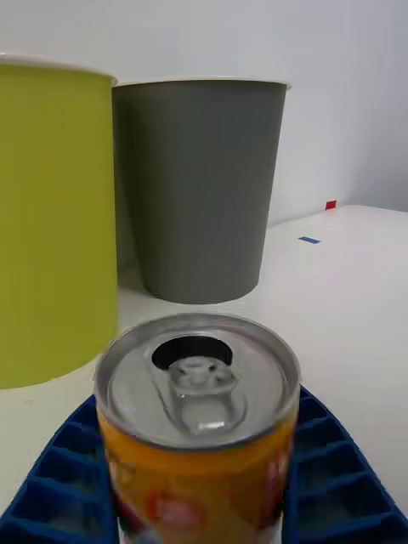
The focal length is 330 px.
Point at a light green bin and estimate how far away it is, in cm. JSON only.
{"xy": [51, 222], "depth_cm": 23.1}
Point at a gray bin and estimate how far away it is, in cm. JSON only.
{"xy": [205, 188], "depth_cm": 32.8}
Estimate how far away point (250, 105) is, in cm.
30.2
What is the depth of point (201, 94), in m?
0.281
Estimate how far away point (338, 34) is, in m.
0.625
